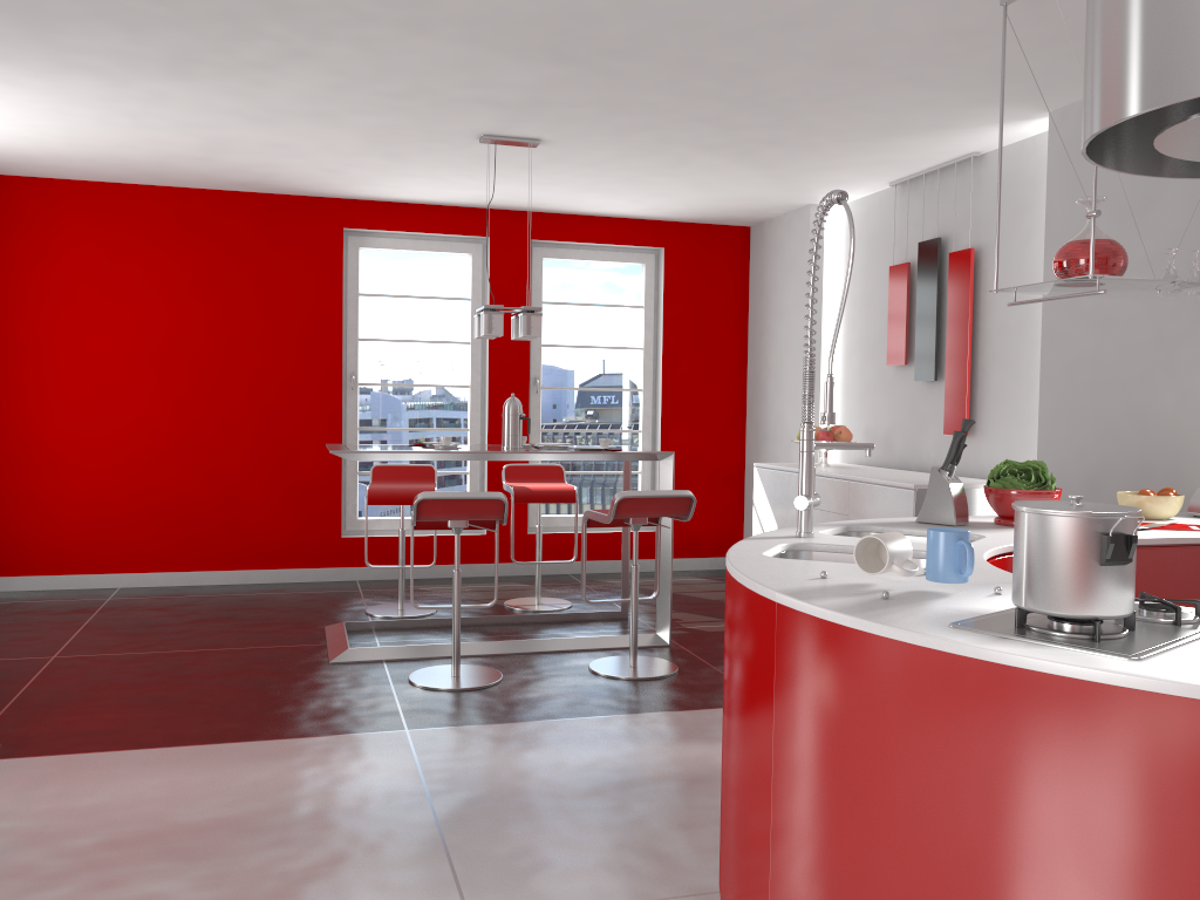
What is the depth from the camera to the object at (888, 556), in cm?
210.2
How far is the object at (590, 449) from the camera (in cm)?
530.6
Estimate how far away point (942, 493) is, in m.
3.192
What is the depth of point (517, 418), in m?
5.383
